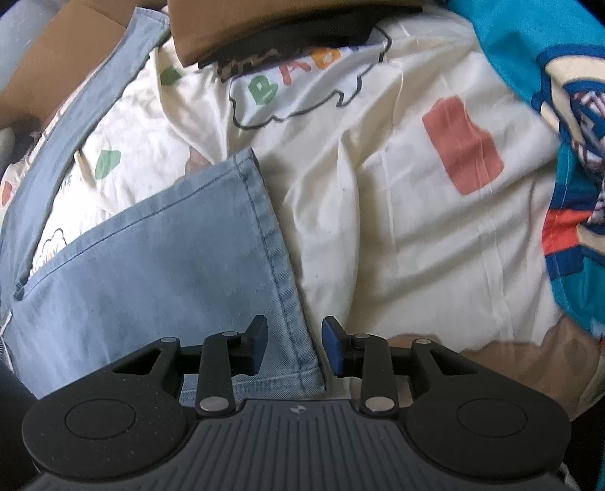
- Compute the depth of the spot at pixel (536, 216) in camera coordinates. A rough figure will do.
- It's 0.14 meters away.
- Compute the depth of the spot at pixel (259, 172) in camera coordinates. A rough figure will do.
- It's 0.20 meters away.
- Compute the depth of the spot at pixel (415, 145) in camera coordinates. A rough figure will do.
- It's 0.16 meters away.
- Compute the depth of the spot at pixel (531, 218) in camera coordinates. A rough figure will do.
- It's 0.14 meters away.
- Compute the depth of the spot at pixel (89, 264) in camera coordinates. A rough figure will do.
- It's 0.26 meters away.
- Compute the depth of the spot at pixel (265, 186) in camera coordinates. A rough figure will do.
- It's 0.20 meters away.
